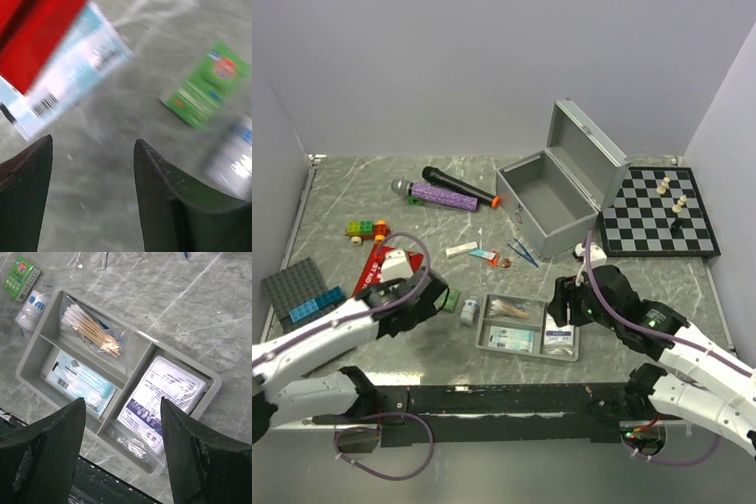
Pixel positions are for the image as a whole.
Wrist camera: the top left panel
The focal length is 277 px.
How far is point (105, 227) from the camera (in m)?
0.233
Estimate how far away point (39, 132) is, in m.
0.211
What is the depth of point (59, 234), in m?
0.231
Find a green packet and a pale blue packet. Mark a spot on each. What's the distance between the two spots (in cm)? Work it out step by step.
Green packet: at (207, 84), depth ≈ 19.5 cm
Pale blue packet: at (64, 74), depth ≈ 20.1 cm
Gap across the image ≈ 10.2 cm
Depth gap = 20.1 − 19.5 = 0.6 cm
Distance = √(gap across the image² + depth gap²) = √(10.2² + 0.6²) = 10.2 cm
